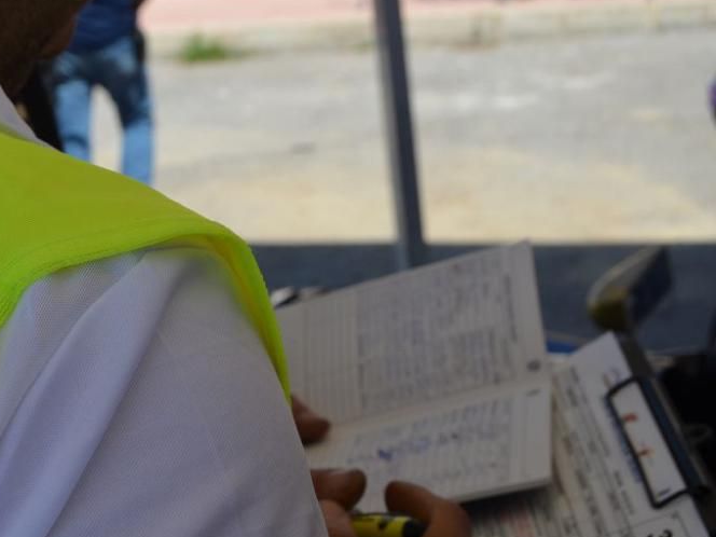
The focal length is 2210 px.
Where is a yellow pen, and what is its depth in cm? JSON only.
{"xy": [387, 529], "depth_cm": 115.7}
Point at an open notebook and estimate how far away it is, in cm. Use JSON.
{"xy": [431, 375], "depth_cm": 136.9}
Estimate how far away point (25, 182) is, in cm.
85.5
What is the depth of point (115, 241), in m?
0.835
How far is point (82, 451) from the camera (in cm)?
80.8
